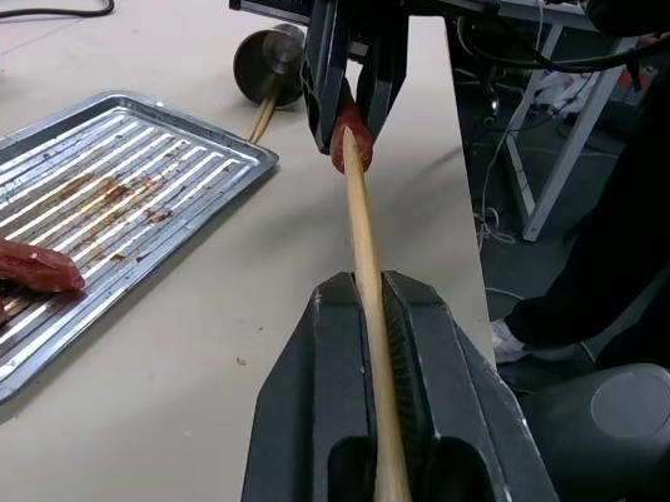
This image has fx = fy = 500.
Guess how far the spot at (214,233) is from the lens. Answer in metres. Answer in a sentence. The camera sees the spot at (214,233) at a depth of 0.255 meters.
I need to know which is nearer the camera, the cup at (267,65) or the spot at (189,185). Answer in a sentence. Of the cup at (267,65) and the spot at (189,185), the lower depth value goes to the spot at (189,185).
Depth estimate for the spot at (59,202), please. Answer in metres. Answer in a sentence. Seen from the camera, the spot at (59,202) lies at a depth of 0.257 meters.
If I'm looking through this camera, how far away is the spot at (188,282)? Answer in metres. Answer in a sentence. From the viewpoint of this photo, the spot at (188,282) is 0.223 meters away.
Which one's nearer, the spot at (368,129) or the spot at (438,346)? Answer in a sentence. Of the two, the spot at (368,129) and the spot at (438,346), the one nearest the camera is the spot at (438,346).
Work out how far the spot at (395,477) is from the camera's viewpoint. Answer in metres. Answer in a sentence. The photo places the spot at (395,477) at a depth of 0.065 meters.
